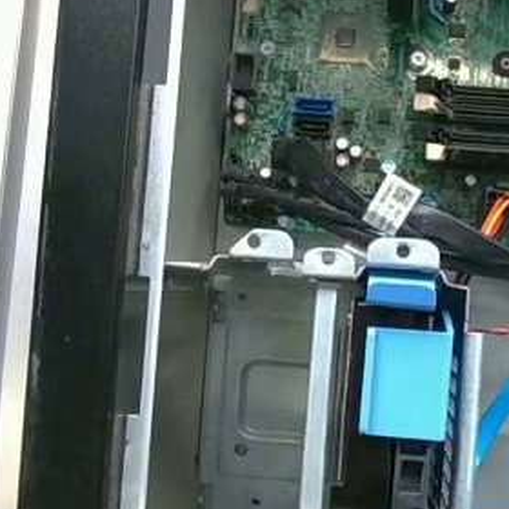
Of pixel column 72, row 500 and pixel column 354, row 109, pixel column 72, row 500 is higher.
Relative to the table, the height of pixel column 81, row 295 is 17.9 cm.
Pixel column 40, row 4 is 0.0 cm above the table.
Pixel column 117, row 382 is 17.6 cm above the table.
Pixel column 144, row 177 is 17.3 cm above the table.
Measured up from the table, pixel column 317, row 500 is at 15.8 cm.
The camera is 33.9 cm above the table.
